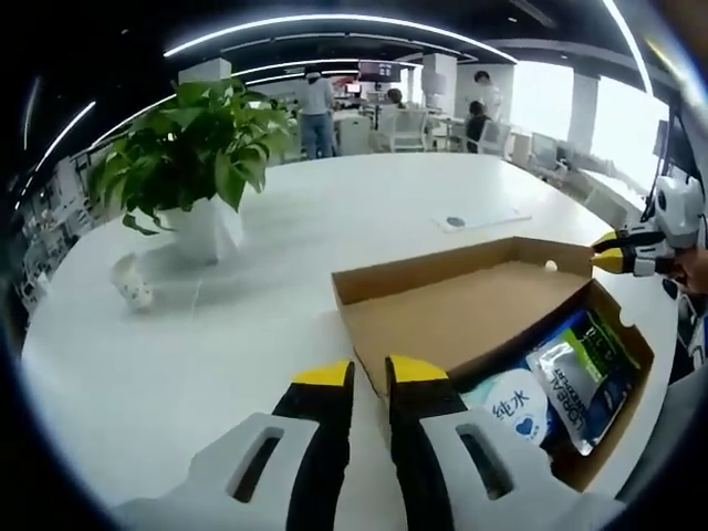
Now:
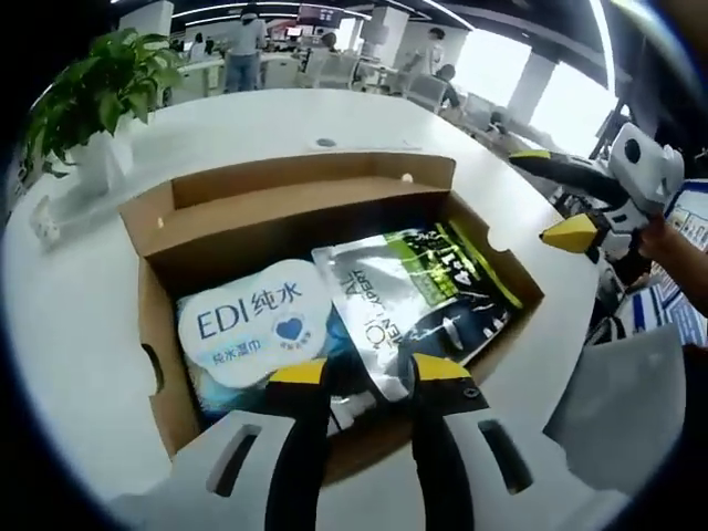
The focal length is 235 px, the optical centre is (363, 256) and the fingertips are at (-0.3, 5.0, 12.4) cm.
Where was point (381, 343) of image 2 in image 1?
[576, 419]
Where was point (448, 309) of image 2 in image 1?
[605, 383]
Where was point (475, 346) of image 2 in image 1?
[617, 405]
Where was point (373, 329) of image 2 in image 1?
[572, 411]
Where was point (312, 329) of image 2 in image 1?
[539, 422]
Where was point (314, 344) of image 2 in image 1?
[541, 433]
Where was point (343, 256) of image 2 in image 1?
[545, 359]
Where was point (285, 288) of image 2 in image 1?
[516, 395]
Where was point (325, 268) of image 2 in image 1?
[538, 372]
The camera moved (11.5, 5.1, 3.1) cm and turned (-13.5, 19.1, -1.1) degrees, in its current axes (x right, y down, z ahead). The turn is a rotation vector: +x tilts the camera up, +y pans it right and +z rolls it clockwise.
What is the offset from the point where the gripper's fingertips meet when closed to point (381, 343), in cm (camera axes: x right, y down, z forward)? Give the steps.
Same point in image 1: (576, 419)
Lens distortion: too large to triangulate
Depth ≈ 13.5 cm
Right of the camera ≈ 1.1 cm
Down from the camera ≈ 5.3 cm
From the fingertips = (right, down, depth) - fingertips = (1.1, 5.3, 13.5) - (-0.3, 5.0, 12.4) = (1.4, 0.3, 1.1) cm
Between the fingers? maybe
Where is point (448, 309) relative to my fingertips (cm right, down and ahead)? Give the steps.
Same point in image 1: (605, 383)
Lens distortion: too large to triangulate
Depth ≈ 16.4 cm
Right of the camera ≈ 6.3 cm
Down from the camera ≈ 3.9 cm
From the fingertips = (right, down, depth) - fingertips = (6.3, 3.9, 16.4) - (-0.3, 5.0, 12.4) = (6.6, -1.1, 4.0) cm
Between the fingers? no
